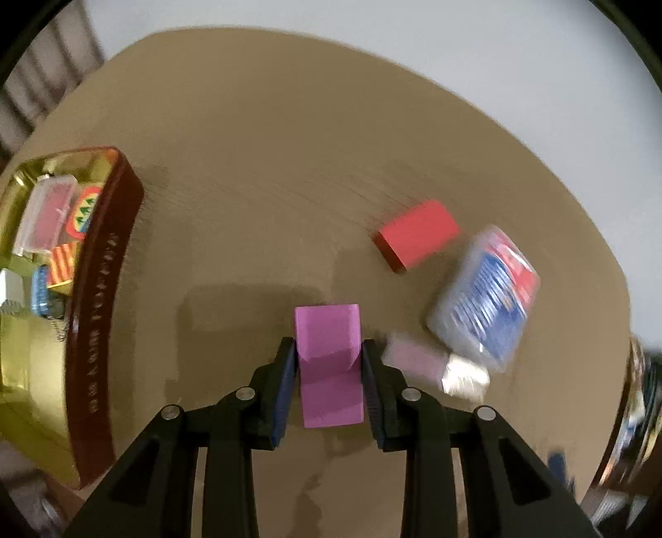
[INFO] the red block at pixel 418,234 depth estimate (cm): 16.9
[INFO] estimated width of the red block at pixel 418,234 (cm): 3.5
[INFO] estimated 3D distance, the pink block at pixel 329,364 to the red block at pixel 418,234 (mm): 109
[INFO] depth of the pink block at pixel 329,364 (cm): 11.5
